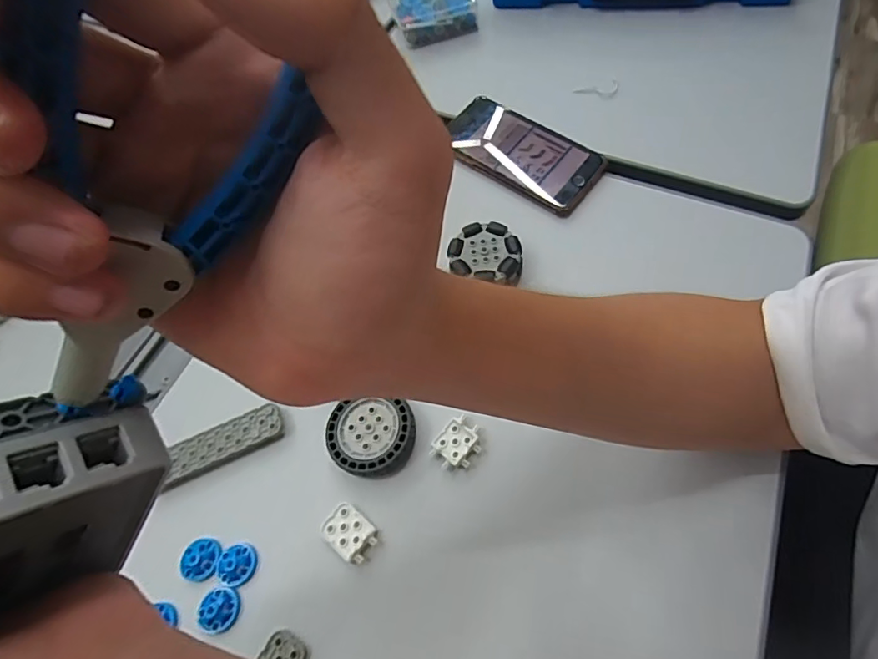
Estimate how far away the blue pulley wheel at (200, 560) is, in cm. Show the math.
Edges: (201, 537), (201, 582)
Actual size across the line of sight ~ 2.9 cm
Size in pixels = 582 - 537 = 45 px
Focal length ~ 510 px
Distance from the camera = focal length * actual size / size in pixels = 510 * 2.9 / 45 = 32.9 cm
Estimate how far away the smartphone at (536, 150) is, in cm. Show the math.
Edges: (456, 116), (589, 191)
Actual size across the line of sight ~ 15.0 cm
Size in pixels = sqrt((589 - 456)**2 + (191 - 116)**2) = 153 px
Distance from the camera = focal length * actual size / size in pixels = 510 * 15.0 / 153 = 50.0 cm
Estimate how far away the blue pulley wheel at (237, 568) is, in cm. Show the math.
Edges: (237, 543), (237, 588)
Actual size across the line of sight ~ 3.0 cm
Size in pixels = 588 - 543 = 45 px
Distance from the camera = focal length * actual size / size in pixels = 510 * 3.0 / 45 = 34.0 cm
